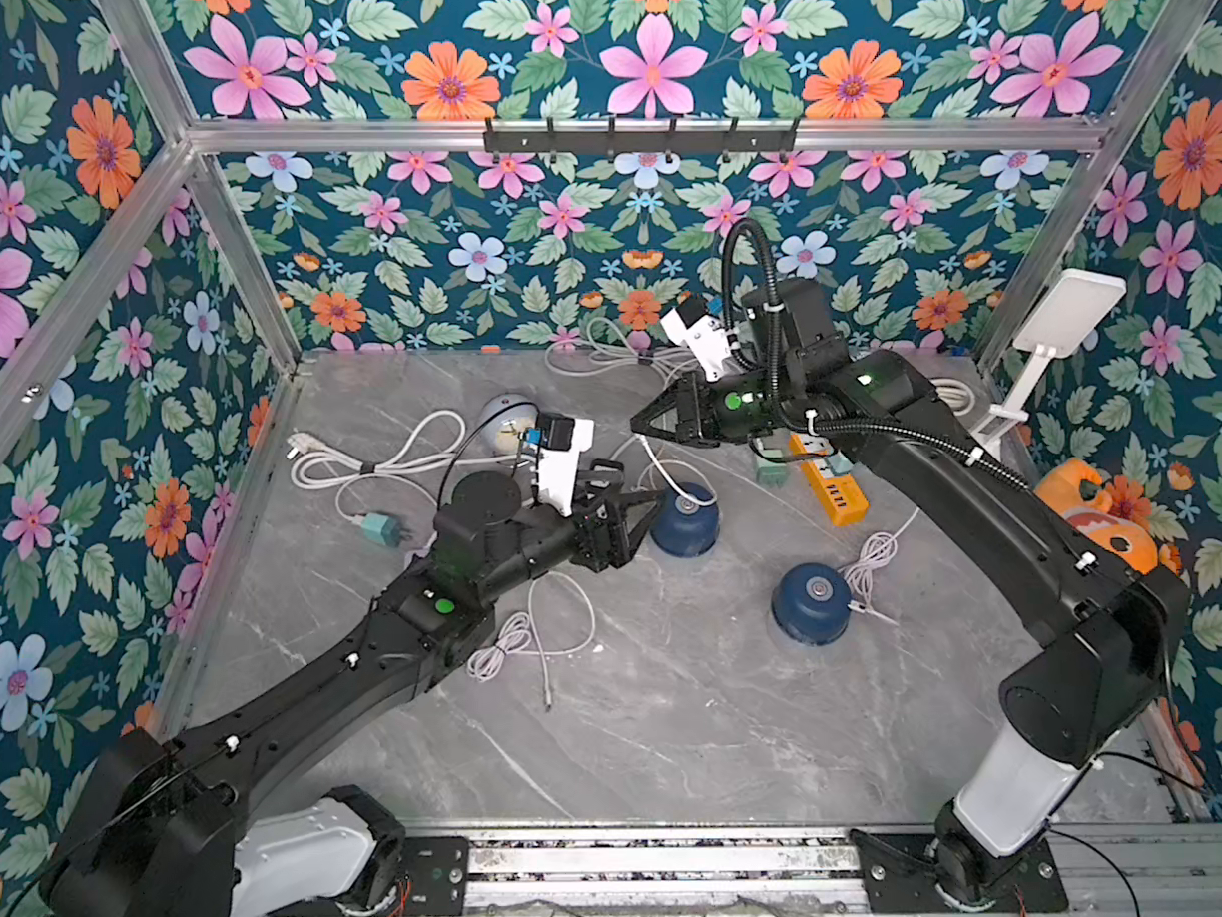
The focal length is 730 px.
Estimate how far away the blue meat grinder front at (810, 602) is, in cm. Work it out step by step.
Actual size: about 9.5 cm
Opposite edges: (810, 560), (810, 644)
Size in the image = 644 - 560 = 84 px
Depth = focal length * actual size / size in the image = 730 * 9.5 / 84 = 82.6 cm
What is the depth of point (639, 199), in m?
1.052
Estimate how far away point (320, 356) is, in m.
1.241
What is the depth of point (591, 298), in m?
1.185
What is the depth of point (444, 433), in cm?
112.5
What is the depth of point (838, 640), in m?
0.849
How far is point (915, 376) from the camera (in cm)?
56.4
